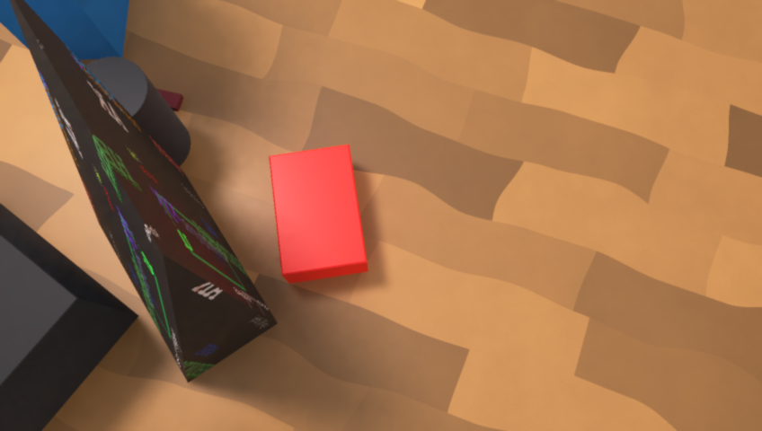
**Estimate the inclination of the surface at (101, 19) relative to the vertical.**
0°

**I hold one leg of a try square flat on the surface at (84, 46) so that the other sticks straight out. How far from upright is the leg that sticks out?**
90°

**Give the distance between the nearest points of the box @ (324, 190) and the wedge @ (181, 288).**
1.8 cm

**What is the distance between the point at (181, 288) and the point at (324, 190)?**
14.5 cm

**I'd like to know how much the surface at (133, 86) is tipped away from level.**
0°

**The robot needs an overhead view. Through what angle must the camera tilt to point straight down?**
17°

